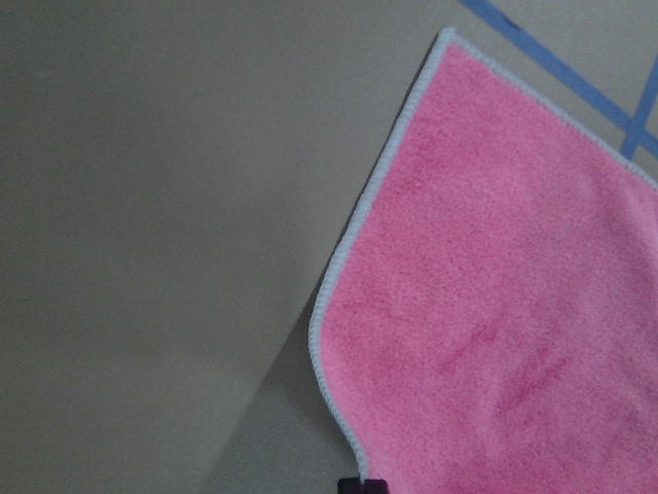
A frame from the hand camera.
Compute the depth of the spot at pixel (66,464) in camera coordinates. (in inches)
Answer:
7.4
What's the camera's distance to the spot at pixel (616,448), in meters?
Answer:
0.265
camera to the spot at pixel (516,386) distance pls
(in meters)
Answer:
0.242
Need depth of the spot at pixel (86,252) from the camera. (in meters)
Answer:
0.189
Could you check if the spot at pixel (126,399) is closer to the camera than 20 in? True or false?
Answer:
True
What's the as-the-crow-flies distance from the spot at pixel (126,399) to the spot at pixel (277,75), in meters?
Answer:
0.151
